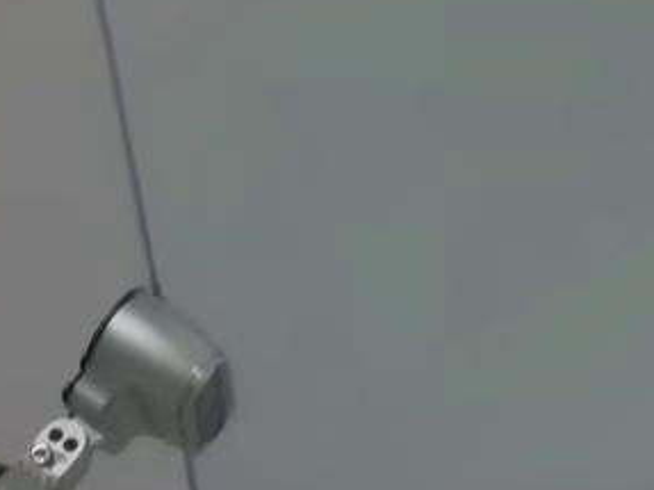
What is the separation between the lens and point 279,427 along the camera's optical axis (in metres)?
0.808

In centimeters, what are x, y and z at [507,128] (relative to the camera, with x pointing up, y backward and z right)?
(7.0, -81.9, 10.8)

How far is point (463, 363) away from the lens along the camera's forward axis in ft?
2.731

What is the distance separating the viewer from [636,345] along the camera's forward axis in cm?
86.2

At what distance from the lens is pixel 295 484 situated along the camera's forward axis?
81.5 cm

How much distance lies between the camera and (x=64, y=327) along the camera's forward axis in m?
0.770

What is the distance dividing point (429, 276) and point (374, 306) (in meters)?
0.038

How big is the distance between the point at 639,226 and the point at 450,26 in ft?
0.583

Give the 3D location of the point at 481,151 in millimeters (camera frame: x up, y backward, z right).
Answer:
(56, -817, 92)

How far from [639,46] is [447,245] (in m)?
0.172

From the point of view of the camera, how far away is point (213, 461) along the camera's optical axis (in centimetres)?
80.1

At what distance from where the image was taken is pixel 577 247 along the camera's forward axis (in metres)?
0.842

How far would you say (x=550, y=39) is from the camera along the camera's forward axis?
81.9 cm

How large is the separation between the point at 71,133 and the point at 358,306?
0.190m

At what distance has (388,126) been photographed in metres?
0.800

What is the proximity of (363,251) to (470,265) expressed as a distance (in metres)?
0.068

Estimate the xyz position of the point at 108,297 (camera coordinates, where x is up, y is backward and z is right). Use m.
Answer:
(-0.028, -0.773, -0.119)

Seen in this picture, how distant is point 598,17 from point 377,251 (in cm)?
19.8
